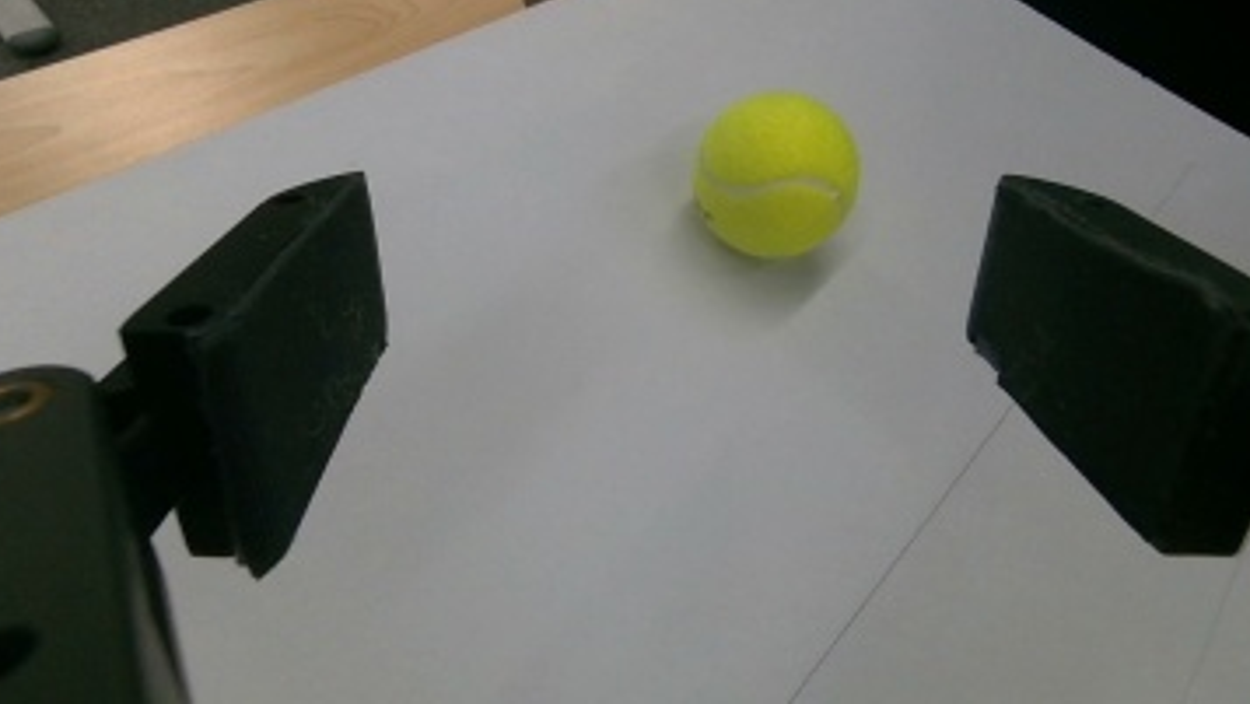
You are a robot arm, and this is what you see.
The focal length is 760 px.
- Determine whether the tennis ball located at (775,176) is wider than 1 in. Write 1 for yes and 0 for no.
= 1
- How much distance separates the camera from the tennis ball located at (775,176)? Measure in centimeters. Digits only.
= 27.8
